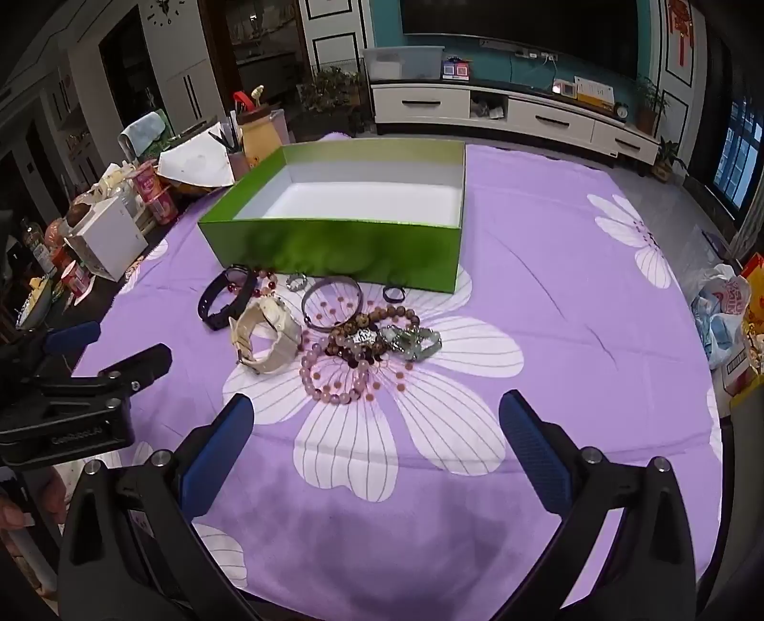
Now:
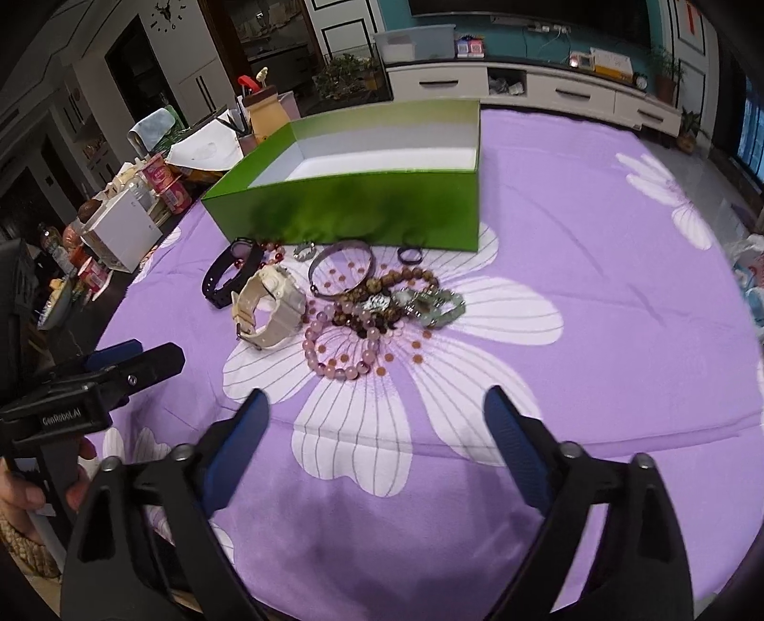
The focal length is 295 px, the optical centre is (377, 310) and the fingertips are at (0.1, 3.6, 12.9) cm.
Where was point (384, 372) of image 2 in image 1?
[372, 398]
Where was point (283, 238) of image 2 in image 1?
[275, 266]
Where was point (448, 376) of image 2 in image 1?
[427, 402]
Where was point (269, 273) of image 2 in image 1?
[270, 306]
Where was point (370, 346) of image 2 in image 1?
[361, 376]
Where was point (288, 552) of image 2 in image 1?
[290, 552]
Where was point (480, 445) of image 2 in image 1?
[453, 459]
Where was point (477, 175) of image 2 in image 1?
[461, 228]
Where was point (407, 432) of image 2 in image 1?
[393, 448]
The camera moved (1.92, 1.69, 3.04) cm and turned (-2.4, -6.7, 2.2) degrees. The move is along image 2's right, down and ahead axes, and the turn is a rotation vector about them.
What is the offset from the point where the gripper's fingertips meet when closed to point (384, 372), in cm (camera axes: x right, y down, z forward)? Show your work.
Same point in image 1: (372, 398)
Lens distortion: small
Without the rotation = (372, 398) rotated by (2.4, 6.7, -2.2) degrees = (410, 385)
Shift in x = 410 - 384 = 26 px
Pixels from centre = 410 - 377 = 33 px
Depth = (focal length * move right - pixels from centre * move ahead) / shift = (295 * 1.92 - 33 * 3.04) / 26 = (566.4 - 100.32) / 26 = 466.08 / 26 = 17.9 cm
Right of the camera = (x - centre x) * depth / focal length = (384 - 377) * 17.9 / 295 = 0.4 cm
Down from the camera = (y - centre y) * depth / focal length = (372 - 310) * 17.9 / 295 = 3.8 cm
From the fingertips = (right, down, depth) - fingertips = (0.4, 3.8, 17.9) - (0.1, 3.6, 12.9) = (0.3, 0.2, 5.0) cm
Between the fingers? no
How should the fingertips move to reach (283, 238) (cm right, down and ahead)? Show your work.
Same point in image 1: (275, 266)
Lens distortion: small
Without the rotation = (275, 266) rotated by (2.4, 6.7, -2.2) degrees = (310, 258)
Shift in x = 310 - 283 = 27 px
Pixels from centre = 310 - 377 = -67 px
Depth = (focal length * move right - pixels from centre * move ahead) / shift = (295 * 1.92 - (-67) * 3.04) / 27 = (566.4 - (-203.68)) / 27 = 770.08 / 27 = 28.5 cm
Right of the camera ~ -9.6 cm
Down from the camera ~ -7.4 cm
From the fingertips = (right, down, depth) - fingertips = (-9.6, -7.4, 28.5) - (0.1, 3.6, 12.9) = (-9.7, -11.0, 15.6) cm
Between the fingers? no
